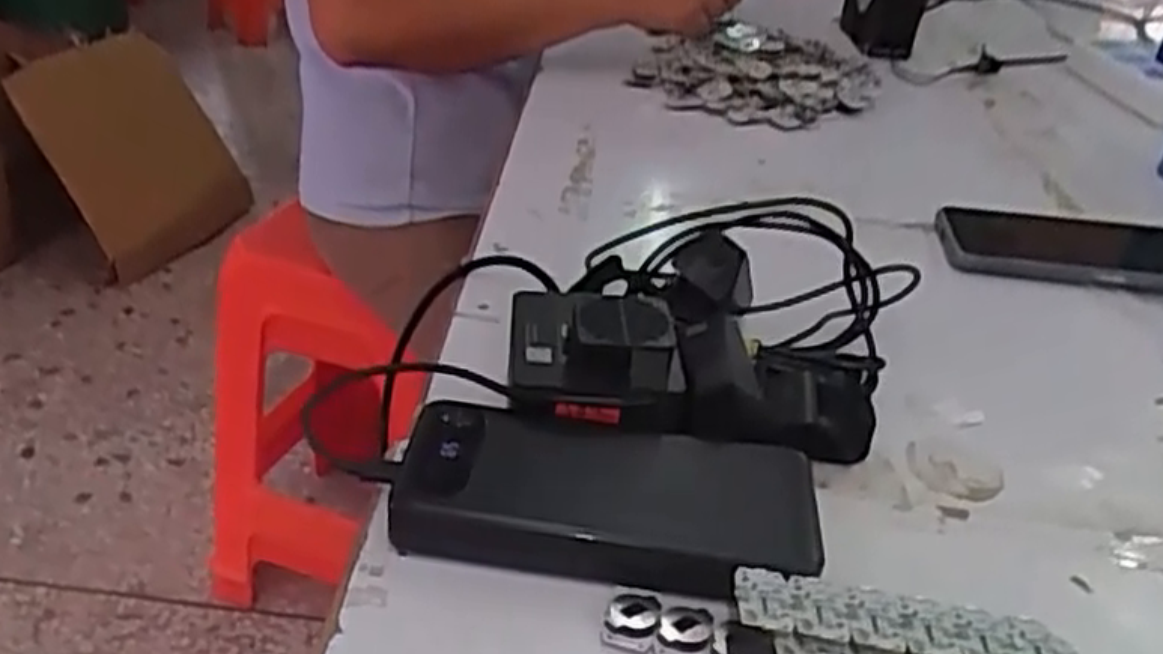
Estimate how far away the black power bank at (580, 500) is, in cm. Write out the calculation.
Opposite edges: (390, 486), (824, 549)
Real size ≈ 16.5 cm
Size in the image = sqrt((824 - 390)^2 + (549 - 486)^2) = 439 px
Focal length ≈ 1050 px
Depth = focal length * real size / size in the image = 1050 * 16.5 / 439 = 39.5 cm
